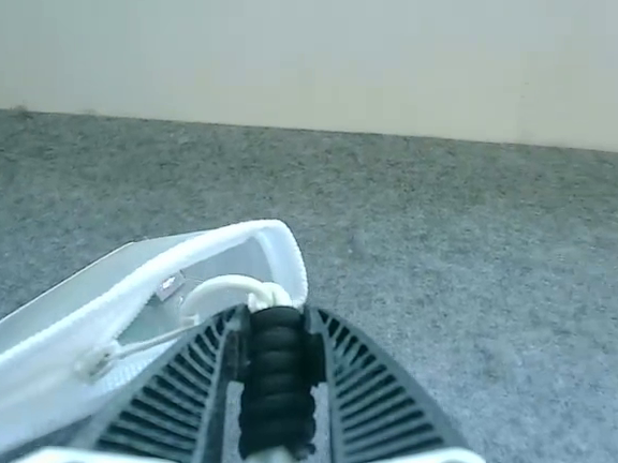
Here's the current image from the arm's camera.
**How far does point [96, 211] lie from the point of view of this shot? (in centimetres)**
39.2 cm.

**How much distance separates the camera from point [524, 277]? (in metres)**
0.367 m.

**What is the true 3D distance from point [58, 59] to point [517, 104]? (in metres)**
0.448 m.

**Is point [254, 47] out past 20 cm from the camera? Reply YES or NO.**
YES.

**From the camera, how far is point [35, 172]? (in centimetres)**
42.4 cm.

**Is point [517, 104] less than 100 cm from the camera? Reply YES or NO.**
YES.

